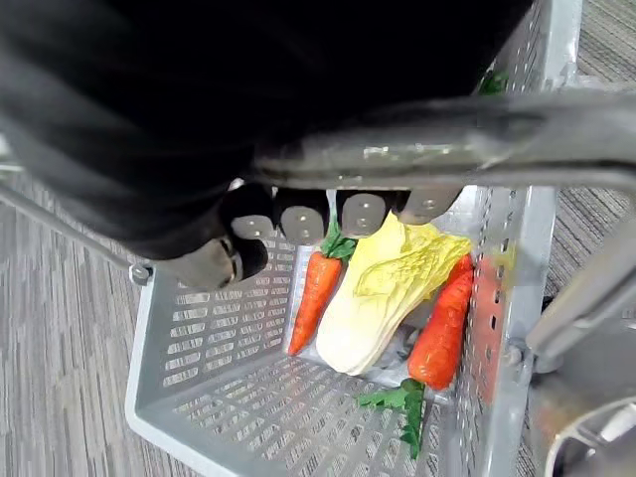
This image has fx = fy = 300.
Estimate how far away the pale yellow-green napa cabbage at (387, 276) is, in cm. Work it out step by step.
Physical size ≈ 18.5 cm
Edges: (320, 355), (431, 226)
Apparent size = √((431 - 320)² + (355 - 226)²) = 170 px
Depth = focal length × physical size / apparent size = 300 × 18.5 / 170 = 32.6 cm
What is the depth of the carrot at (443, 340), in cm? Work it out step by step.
Physical size ≈ 11.2 cm
Edges: (424, 382), (472, 278)
Apparent size = √((472 - 424)² + (382 - 278)²) = 115 px
Depth = focal length × physical size / apparent size = 300 × 11.2 / 115 = 29.2 cm
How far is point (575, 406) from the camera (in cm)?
13.3
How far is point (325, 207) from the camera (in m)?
0.093
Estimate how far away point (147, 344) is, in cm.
26.3
